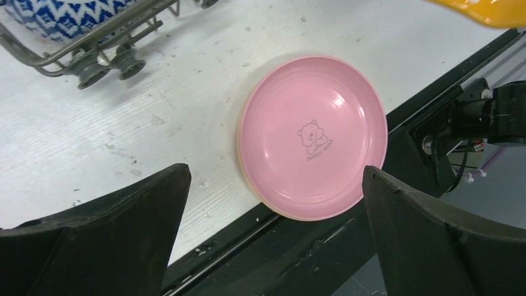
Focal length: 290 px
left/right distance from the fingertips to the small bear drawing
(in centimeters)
Right by 4 cm.
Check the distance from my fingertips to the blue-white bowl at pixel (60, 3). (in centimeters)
23 cm.
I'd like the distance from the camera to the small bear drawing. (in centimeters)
38 cm.
